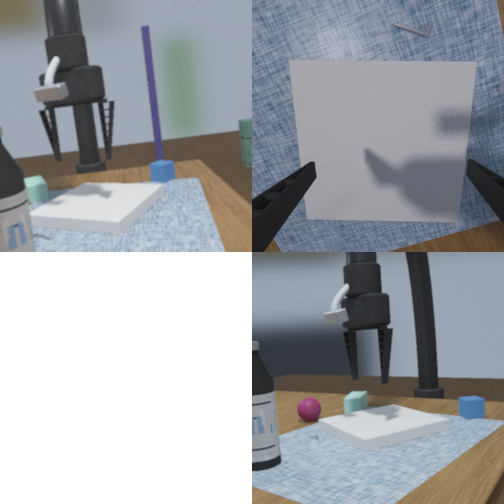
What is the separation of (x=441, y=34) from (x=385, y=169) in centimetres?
16.6

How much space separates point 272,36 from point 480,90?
246 mm

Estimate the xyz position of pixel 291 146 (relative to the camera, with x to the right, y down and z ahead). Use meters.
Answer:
(-0.111, 0.026, 0.245)

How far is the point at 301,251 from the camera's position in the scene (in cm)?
28.6

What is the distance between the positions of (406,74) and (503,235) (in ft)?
0.88

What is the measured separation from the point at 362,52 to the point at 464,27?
11.6cm

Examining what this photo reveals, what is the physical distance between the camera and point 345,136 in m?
0.21

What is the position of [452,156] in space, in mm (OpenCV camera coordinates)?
(87, 36, 208)

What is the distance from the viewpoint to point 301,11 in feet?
0.68

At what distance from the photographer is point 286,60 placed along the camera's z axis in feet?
0.72

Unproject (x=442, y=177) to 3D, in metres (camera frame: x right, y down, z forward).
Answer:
(0.077, 0.062, 0.215)

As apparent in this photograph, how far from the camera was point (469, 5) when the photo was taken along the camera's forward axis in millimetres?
189

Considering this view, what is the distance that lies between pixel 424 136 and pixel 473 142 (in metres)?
0.07

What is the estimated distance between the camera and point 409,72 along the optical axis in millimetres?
190

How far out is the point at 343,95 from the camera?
201 mm

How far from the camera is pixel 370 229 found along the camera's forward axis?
10.53 inches

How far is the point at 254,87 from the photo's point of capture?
0.756ft

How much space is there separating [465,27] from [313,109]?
19.1 cm
